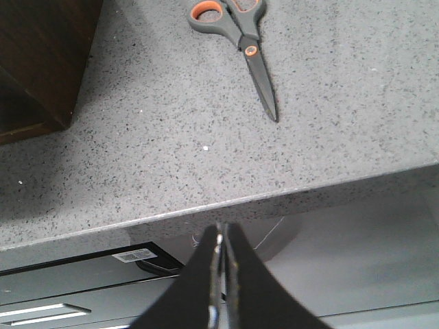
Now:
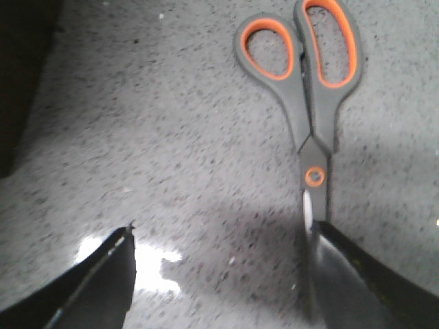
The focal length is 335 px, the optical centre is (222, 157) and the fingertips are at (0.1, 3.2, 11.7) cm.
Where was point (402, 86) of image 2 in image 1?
[293, 0]
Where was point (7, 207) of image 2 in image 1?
[70, 142]
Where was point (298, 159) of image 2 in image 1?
[241, 53]
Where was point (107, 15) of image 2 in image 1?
[116, 41]
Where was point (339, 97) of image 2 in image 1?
[253, 14]
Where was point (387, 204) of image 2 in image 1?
[304, 50]
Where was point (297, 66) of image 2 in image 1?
[225, 12]
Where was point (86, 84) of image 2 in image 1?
[109, 72]
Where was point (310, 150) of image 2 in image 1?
[245, 42]
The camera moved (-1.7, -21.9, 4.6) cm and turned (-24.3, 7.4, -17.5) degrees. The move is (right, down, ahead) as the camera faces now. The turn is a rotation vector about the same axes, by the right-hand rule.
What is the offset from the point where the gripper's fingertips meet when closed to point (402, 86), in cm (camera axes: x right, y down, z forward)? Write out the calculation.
Same point in image 1: (293, 0)
Lens distortion: small
Without the rotation = (293, 0) rotated by (24.3, -7.4, 17.5) degrees = (349, -182)
Disparity in y = -182 - 86 = -268 px
Pixels from centre = -182 - 157 = -339 px
Depth = (focal length * move down - pixels from centre * move ahead) / disparity = (335 * (-21.9) - (-339) * 4.6) / (-268) = (-7336.5 - (-1559.4)) / (-268) = -5777.1 / (-268) = 21.6 cm
Right of the camera = (x - centre x) * depth / focal length = (402 - 222) * 21.6 / 335 = 11.6 cm
Down from the camera = (y - centre y) * depth / focal length = (86 - 157) * 21.6 / 335 = -4.6 cm
From the fingertips = (right, down, depth) - fingertips = (11.6, -4.6, 21.6) - (0.1, 3.2, 11.7) = (11.5, -7.8, 9.9) cm
Between the fingers? no
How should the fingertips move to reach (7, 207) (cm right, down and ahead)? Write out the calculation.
Same point in image 1: (70, 142)
Lens distortion: small
Without the rotation = (70, 142) rotated by (24.3, -7.4, 17.5) degrees = (24, -86)
Disparity in y = -86 - 207 = -293 px
Pixels from centre = -86 - 157 = -243 px
Depth = (focal length * move down - pixels from centre * move ahead) / disparity = (335 * (-21.9) - (-243) * 4.6) / (-293) = (-7336.5 - (-1117.8)) / (-293) = -6218.7 / (-293) = 21.2 cm
Right of the camera ~ -13.4 cm
Down from the camera ~ 3.1 cm
From the fingertips = (right, down, depth) - fingertips = (-13.4, 3.1, 21.2) - (0.1, 3.2, 11.7) = (-13.5, -0.1, 9.5) cm
Between the fingers? no
